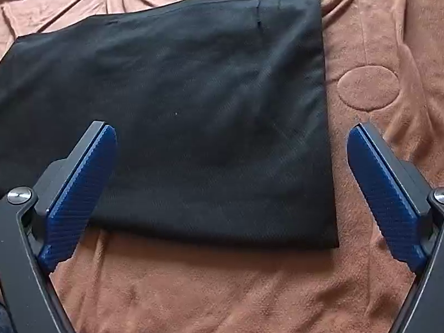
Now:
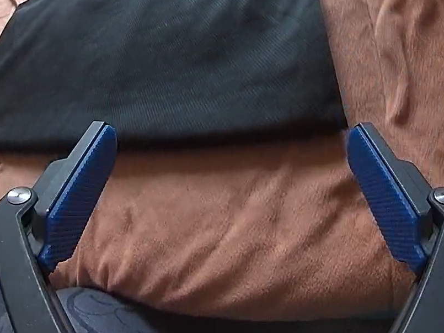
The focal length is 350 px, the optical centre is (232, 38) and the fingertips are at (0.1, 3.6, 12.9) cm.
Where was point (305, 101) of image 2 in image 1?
[306, 222]
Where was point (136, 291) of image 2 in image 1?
out of view
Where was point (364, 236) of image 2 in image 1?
[341, 332]
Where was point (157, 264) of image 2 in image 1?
out of view
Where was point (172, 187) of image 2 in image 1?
[178, 275]
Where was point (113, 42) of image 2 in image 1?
[121, 117]
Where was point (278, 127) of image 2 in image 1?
[279, 241]
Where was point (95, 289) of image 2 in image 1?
out of view
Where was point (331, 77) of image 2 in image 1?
[331, 199]
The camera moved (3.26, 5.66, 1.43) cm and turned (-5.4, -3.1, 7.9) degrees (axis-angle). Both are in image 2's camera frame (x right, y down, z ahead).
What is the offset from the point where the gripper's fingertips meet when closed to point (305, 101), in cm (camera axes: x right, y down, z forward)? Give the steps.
Same point in image 1: (306, 222)
Lens distortion: too large to triangulate
Depth ≈ 20.2 cm
Right of the camera ≈ 4.4 cm
Down from the camera ≈ 3.8 cm
From the fingertips = (right, down, depth) - fingertips = (4.4, 3.8, 20.2) - (0.1, 3.6, 12.9) = (4.3, 0.2, 7.3) cm
Between the fingers? no
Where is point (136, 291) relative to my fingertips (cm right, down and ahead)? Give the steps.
Same point in image 1: out of view, so can't triangulate
Depth ≈ 17.1 cm
Right of the camera ≈ -6.0 cm
Down from the camera ≈ 15.9 cm
From the fingertips = (right, down, depth) - fingertips = (-6.0, 15.9, 17.1) - (0.1, 3.6, 12.9) = (-6.1, 12.3, 4.2) cm
Between the fingers? no
